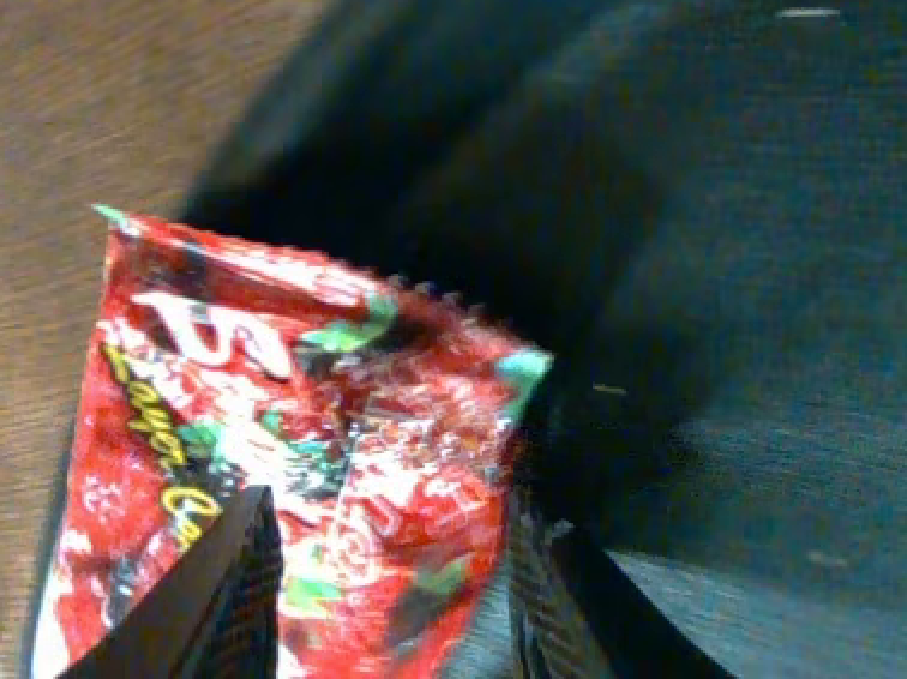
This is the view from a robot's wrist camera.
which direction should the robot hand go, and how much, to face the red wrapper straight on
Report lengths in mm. Left by 13 mm, then up by 15 mm.
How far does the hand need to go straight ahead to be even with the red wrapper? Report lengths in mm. ~9 mm.
